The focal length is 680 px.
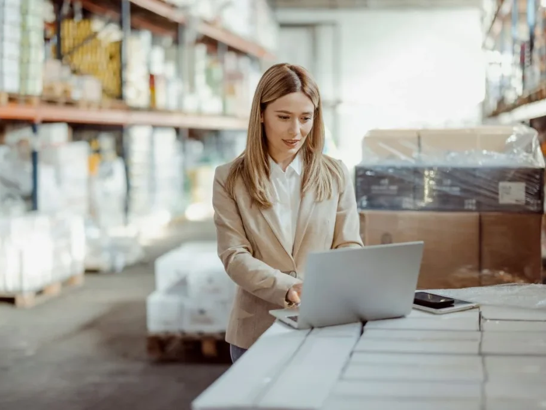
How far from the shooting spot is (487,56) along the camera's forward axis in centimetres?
1069

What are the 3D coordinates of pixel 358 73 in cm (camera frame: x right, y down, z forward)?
(205, -316, 1630)

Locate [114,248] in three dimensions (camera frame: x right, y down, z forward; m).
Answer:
(-1.72, 0.47, 7.32)

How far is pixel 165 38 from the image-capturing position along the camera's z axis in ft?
35.8

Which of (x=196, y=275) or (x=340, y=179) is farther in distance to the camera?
(x=196, y=275)

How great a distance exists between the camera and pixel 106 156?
27.1 feet

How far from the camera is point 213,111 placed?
10.9 meters

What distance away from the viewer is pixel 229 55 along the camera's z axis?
11.8 meters

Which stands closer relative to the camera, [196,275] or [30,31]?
[196,275]

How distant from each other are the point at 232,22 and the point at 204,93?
151 centimetres

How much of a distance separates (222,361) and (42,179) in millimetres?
3126

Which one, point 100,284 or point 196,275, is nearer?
point 196,275

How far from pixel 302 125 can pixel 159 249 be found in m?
6.22

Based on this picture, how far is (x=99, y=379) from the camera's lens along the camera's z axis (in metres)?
4.03

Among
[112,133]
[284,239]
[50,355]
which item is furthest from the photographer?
[112,133]

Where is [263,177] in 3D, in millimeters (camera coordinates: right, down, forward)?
(-32, -93, 2283)

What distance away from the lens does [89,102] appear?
7.27 metres

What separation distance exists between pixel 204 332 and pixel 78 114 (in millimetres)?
3526

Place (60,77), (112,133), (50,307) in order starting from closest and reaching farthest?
(50,307) < (60,77) < (112,133)

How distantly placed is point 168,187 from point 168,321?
560 centimetres

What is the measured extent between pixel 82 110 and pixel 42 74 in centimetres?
62

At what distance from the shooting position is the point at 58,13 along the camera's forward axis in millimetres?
8241

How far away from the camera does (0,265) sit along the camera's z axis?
5.77 m
